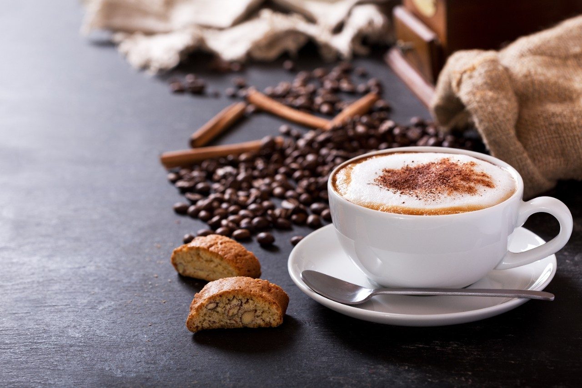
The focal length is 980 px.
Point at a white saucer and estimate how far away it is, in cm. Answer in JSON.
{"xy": [413, 306], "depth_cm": 50.9}
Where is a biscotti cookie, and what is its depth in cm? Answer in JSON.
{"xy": [237, 304], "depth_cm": 51.5}
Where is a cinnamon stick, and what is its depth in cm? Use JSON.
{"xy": [209, 153], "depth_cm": 78.7}
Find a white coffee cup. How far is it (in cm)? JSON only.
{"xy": [441, 236], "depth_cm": 48.7}
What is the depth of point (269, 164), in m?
0.767
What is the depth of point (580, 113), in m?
0.649
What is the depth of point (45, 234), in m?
0.667
